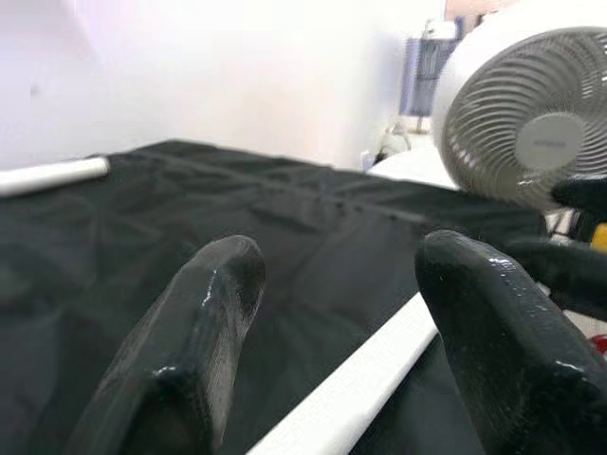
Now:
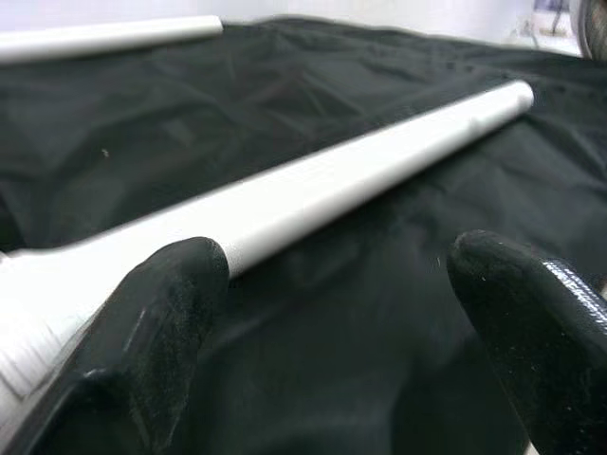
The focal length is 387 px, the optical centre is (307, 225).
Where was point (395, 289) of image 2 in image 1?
out of view
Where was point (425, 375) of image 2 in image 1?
out of view
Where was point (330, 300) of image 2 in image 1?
out of view
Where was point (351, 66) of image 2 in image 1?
[238, 215]
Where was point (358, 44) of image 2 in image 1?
[246, 179]
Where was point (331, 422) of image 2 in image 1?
out of view
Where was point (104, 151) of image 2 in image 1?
out of view
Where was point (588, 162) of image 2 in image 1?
hidden
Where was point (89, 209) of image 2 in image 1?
out of view
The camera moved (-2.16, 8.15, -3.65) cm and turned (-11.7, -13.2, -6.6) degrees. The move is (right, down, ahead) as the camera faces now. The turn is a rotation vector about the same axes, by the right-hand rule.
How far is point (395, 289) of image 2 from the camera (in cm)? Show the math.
In image 1: out of view, so can't triangulate
Depth ~ 15.2 cm
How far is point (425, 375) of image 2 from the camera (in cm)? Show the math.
In image 1: out of view, so can't triangulate
Depth ~ 12.3 cm
